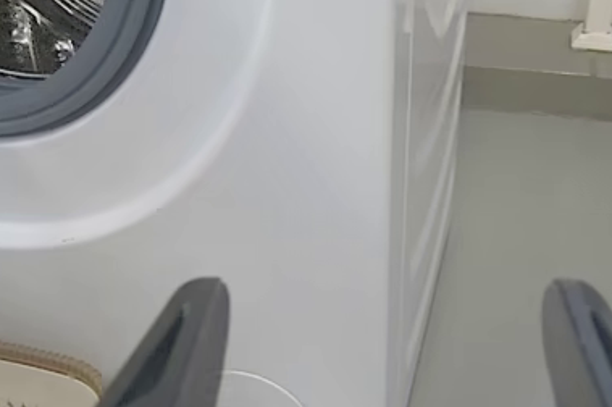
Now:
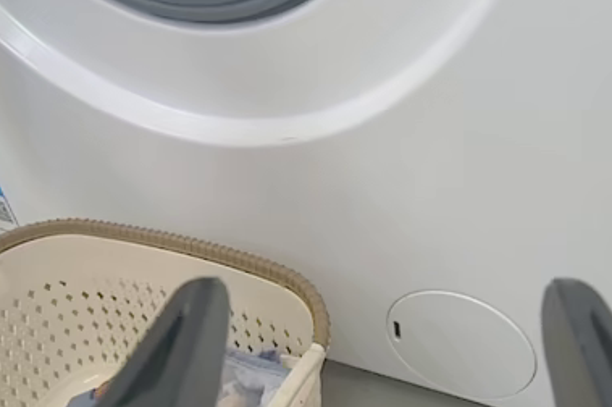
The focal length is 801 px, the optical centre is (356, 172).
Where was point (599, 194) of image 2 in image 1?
[339, 275]
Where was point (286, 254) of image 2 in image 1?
[73, 348]
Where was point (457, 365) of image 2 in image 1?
out of view
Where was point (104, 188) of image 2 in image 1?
out of view
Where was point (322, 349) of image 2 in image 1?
out of view
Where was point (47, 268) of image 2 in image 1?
out of view
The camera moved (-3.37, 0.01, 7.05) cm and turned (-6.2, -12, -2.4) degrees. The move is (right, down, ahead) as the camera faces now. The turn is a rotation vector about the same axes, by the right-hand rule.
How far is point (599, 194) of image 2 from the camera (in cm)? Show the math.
Same point in image 1: (339, 275)
Lens distortion: small
Without the rotation = (339, 275) rotated by (6.2, 12, 2.4) degrees = (506, 191)
Shift in x = 506 - 599 = -93 px
Pixels from centre = 506 - 356 = 150 px
Depth = (focal length * move right - pixels from centre * move ahead) / shift = (801 * (-3.37) - 150 * 7.05) / (-93) = (-2699.37 - 1057.5) / (-93) = -3756.87 / (-93) = 40.4 cm
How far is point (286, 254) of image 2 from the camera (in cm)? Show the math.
Same point in image 1: (73, 348)
Lens distortion: small
Without the rotation = (73, 348) rotated by (6.2, 12, 2.4) degrees = (249, 245)
Shift in x = 249 - 286 = -37 px
Pixels from centre = 249 - 356 = -107 px
Depth = (focal length * move right - pixels from centre * move ahead) / shift = (801 * (-3.37) - (-107) * 7.05) / (-37) = (-2699.37 - (-754.35)) / (-37) = -1945.02 / (-37) = 52.6 cm
